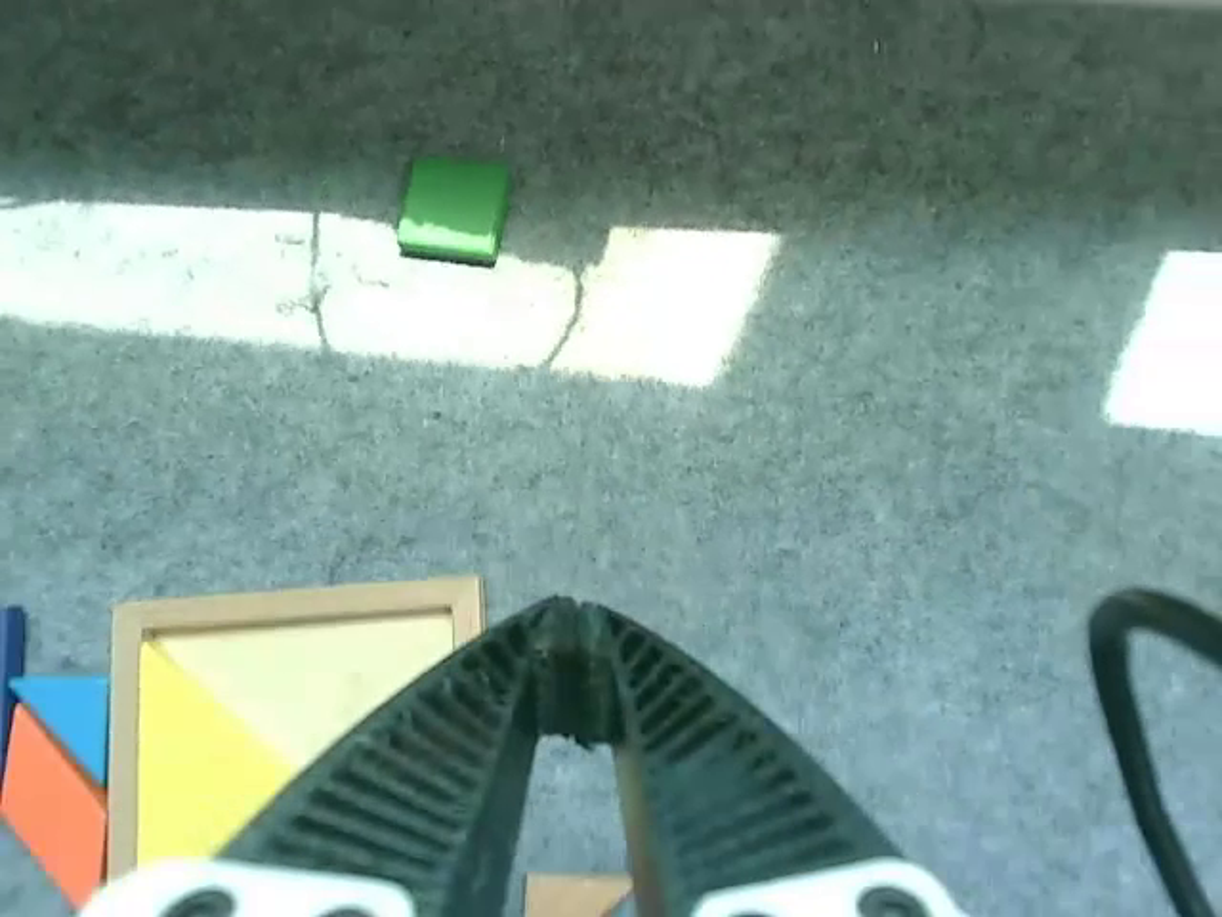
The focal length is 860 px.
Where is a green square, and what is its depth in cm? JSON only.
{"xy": [455, 201], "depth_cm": 31.2}
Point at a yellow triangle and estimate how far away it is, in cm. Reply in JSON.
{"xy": [205, 774], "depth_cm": 27.3}
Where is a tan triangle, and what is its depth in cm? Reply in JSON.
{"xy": [298, 682], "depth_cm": 28.4}
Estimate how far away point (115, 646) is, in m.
0.282
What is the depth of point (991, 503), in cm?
29.5
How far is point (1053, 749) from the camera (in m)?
0.278
